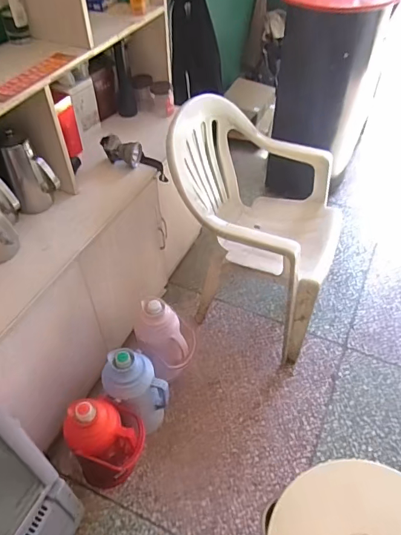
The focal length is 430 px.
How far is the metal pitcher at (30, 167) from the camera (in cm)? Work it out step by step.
Endpoints: (9, 129), (45, 211)
Physical span ≈ 25.3 cm
Apparent span = √((45 − 9)² + (211 − 129)²) = 90 px
Depth = focal length × physical span ÷ apparent span = 430 × 25.3 ÷ 90 = 120.9 cm
